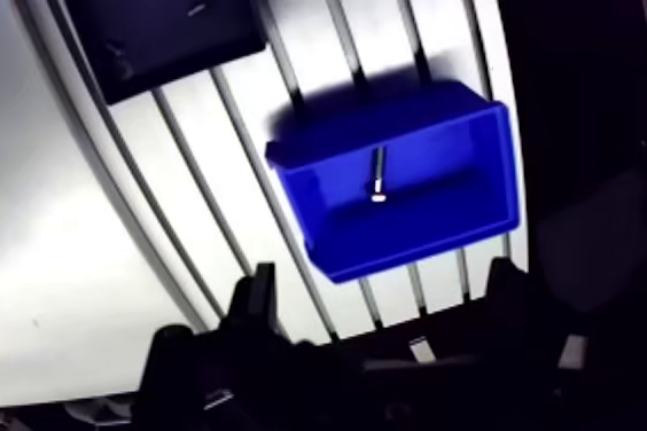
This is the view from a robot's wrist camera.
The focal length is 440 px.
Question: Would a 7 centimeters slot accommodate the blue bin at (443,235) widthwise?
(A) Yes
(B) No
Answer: B

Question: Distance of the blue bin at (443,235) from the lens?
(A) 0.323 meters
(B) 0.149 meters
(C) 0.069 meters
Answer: A

